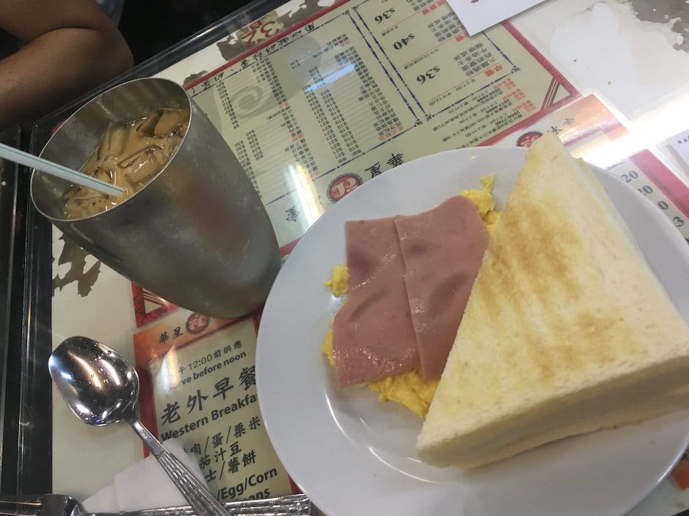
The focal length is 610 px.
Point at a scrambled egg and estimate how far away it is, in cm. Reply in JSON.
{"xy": [413, 378], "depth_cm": 28.2}
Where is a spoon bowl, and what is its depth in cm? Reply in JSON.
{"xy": [93, 380], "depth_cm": 33.3}
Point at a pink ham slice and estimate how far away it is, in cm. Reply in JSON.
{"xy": [440, 273], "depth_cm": 29.1}
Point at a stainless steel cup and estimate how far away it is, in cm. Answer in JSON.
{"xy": [169, 212], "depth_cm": 25.8}
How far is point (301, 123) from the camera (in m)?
0.42
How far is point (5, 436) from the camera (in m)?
0.36
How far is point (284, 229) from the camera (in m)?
0.38
